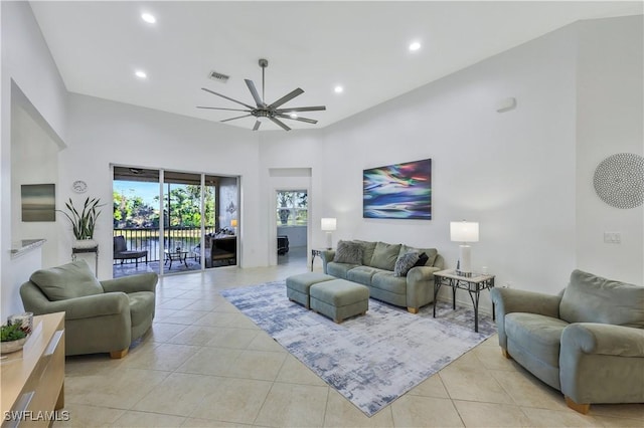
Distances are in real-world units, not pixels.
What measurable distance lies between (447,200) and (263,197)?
4502 millimetres

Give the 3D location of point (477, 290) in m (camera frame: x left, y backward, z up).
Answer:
(-1.84, -3.27, -0.91)

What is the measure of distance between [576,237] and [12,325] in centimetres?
496

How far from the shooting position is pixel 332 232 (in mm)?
6734

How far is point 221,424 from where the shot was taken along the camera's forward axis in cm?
184

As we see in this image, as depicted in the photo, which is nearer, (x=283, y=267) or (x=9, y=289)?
(x=9, y=289)

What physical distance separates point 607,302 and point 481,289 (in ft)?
4.27

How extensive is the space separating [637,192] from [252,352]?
4.36 m

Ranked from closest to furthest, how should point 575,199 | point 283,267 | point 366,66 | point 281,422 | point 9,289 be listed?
point 281,422 < point 9,289 < point 575,199 < point 366,66 < point 283,267

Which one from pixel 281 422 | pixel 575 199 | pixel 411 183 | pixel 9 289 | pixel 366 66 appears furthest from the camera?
pixel 411 183

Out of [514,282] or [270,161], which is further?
[270,161]

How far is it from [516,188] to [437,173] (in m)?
1.20

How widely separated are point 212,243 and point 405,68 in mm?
5527

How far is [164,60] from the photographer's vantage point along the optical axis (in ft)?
13.0

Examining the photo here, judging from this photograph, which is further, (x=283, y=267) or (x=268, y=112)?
(x=283, y=267)

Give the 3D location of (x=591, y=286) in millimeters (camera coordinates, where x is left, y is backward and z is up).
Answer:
(-2386, -2449, -647)

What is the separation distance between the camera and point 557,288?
330cm

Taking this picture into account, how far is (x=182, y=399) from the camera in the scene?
6.86 ft

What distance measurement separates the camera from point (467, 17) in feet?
10.2

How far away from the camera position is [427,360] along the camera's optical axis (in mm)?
2641

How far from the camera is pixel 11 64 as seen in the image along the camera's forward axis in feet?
8.21

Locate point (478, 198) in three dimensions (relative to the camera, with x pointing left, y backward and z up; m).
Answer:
(-2.30, -4.07, 0.23)

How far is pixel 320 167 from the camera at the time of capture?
7.09 m
